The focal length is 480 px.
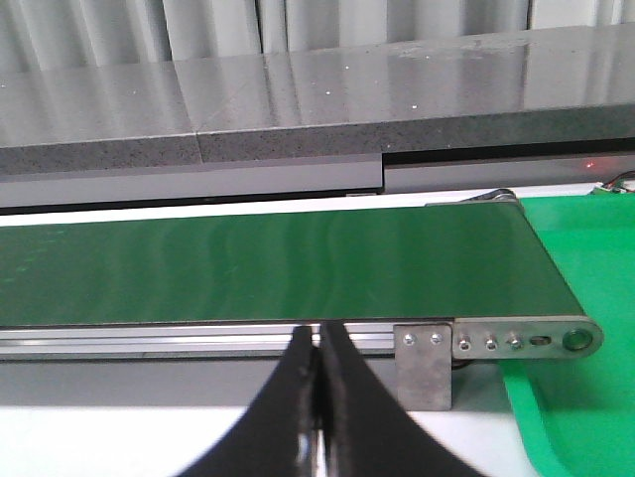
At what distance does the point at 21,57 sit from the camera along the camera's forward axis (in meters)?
1.25

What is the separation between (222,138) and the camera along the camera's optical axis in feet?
1.95

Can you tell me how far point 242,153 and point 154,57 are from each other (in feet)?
2.43

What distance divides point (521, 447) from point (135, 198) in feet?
1.81

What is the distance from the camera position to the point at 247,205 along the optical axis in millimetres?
632

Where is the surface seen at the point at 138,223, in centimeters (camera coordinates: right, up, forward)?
(-16.8, 0.5, 44.8)

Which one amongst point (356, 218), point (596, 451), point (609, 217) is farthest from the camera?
point (609, 217)

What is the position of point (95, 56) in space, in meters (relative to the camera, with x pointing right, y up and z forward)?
(-0.555, 0.423, 1.206)

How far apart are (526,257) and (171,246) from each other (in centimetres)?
27.4

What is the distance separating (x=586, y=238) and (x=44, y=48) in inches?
50.19

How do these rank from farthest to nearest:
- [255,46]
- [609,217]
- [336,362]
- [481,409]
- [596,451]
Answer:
1. [255,46]
2. [609,217]
3. [481,409]
4. [596,451]
5. [336,362]

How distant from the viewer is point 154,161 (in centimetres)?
62.1

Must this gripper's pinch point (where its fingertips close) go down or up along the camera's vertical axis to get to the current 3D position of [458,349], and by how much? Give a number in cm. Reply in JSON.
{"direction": "down", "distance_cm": 4.0}

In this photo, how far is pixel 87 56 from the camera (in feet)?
4.06

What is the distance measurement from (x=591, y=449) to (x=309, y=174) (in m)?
0.43

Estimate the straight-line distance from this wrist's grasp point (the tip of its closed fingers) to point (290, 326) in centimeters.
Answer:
18.8

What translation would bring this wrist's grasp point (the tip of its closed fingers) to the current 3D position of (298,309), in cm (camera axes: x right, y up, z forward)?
(-1.6, -2.0, 19.5)

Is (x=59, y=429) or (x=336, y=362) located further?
(x=59, y=429)

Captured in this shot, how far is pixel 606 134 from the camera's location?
546mm

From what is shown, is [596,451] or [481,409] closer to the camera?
[596,451]

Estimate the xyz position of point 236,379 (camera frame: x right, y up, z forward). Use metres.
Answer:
(-0.063, -0.112, 0.363)

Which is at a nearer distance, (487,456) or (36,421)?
(487,456)

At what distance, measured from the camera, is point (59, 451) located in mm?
322

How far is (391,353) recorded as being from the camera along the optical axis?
11.99 inches

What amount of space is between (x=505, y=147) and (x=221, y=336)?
0.42m

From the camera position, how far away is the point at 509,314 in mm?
284

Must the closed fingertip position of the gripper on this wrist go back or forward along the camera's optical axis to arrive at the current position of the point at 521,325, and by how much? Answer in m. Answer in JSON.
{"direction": "forward", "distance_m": 0.161}
